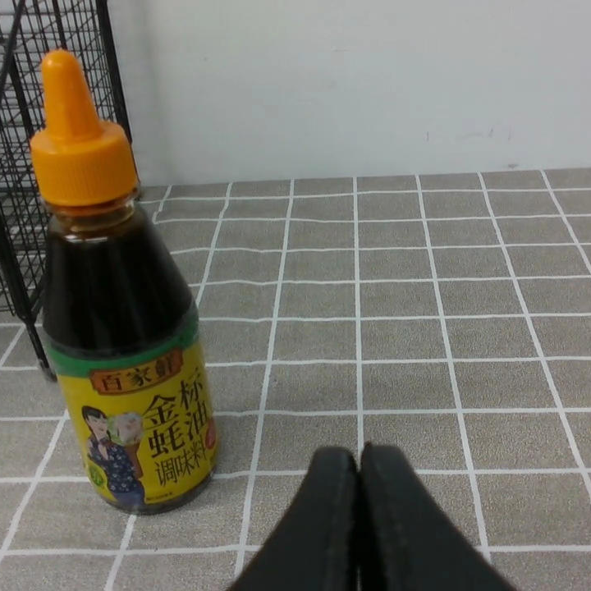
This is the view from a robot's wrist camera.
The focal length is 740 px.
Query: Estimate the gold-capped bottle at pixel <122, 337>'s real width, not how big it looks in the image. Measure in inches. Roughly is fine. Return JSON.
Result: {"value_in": 2}
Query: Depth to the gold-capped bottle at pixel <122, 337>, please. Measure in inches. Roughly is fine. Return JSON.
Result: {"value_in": 11}
